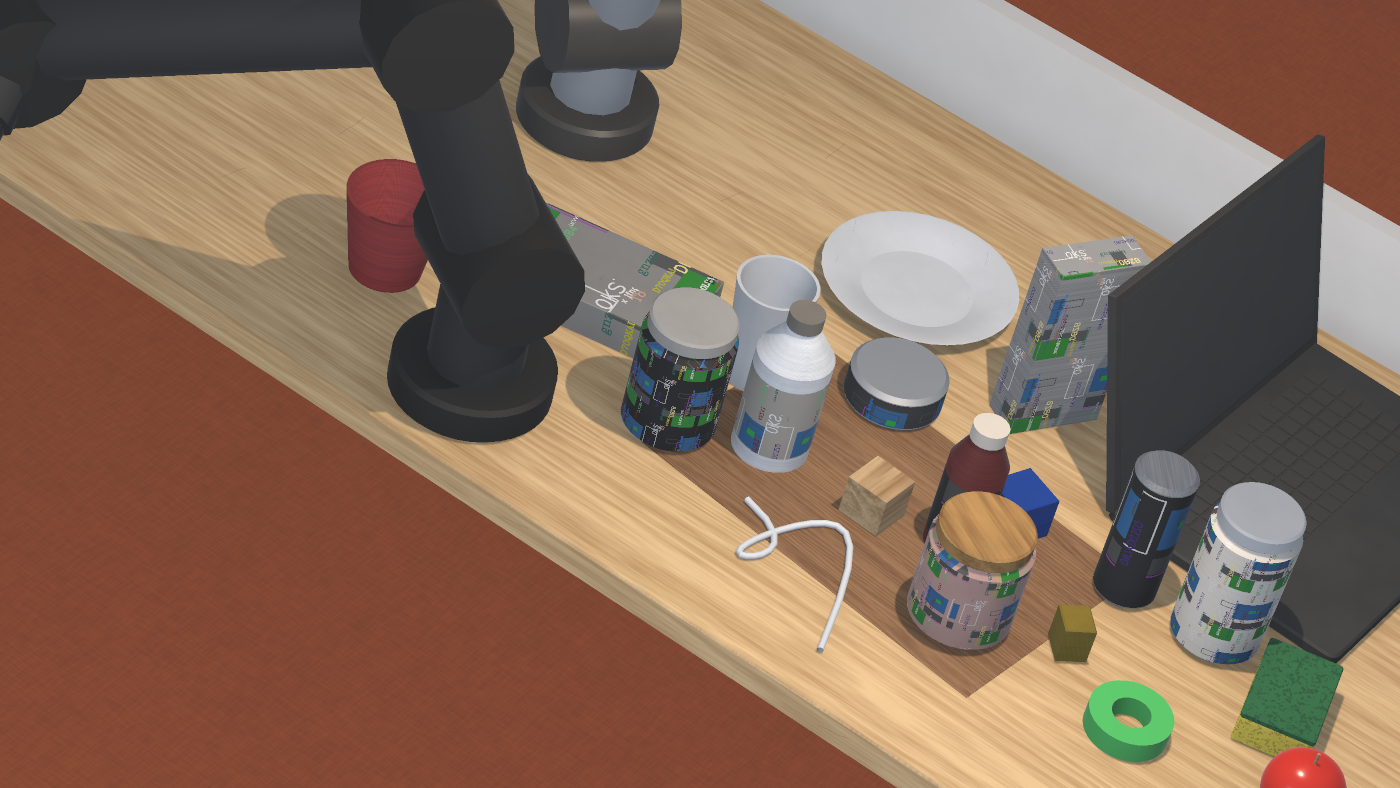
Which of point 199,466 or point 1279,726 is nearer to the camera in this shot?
point 1279,726

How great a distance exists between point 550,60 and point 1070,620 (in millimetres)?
712

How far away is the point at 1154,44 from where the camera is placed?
4944 millimetres

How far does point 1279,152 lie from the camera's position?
4.824 m

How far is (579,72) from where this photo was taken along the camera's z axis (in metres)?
3.375

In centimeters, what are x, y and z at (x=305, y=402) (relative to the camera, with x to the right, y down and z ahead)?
(-42.2, 0.9, 412.7)

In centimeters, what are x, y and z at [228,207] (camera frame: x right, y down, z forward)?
(-39.9, -15.8, 326.3)

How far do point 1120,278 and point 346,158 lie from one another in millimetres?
684

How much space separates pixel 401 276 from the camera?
320.9 centimetres

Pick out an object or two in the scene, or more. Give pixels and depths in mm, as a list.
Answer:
- sponge (1287, 699): 3028 mm
- block (1072, 633): 3033 mm

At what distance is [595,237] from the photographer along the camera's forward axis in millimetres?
3274

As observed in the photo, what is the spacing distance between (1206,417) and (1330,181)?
159.6cm

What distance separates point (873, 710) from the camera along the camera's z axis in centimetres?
297.4

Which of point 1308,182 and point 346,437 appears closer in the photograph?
point 1308,182

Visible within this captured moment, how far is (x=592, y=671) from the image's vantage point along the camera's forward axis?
391.6cm

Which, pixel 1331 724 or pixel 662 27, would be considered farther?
pixel 662 27

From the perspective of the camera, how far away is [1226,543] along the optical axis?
3.013 meters

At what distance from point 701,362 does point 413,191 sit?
321 mm
